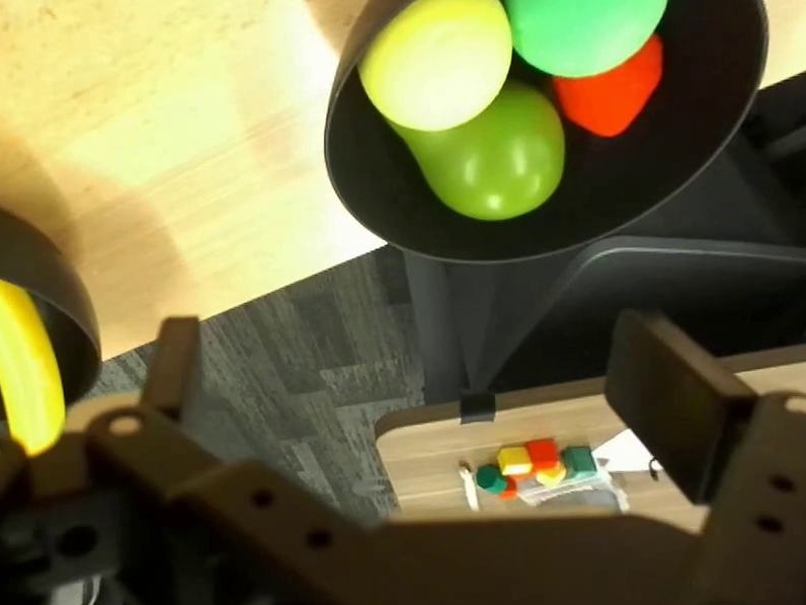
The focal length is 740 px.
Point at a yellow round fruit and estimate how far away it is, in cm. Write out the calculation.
Pixel: (437, 59)
Edges: (382, 113), (503, 8)
Apparent size = √((503 − 382)² + (113 − 8)²) = 160 px
True size ≈ 5.8 cm
Distance from the camera = focal length × true size / apparent size = 740 × 5.8 / 160 = 26.8 cm
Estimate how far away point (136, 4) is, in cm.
31.8
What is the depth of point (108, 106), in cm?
36.1
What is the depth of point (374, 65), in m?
0.28
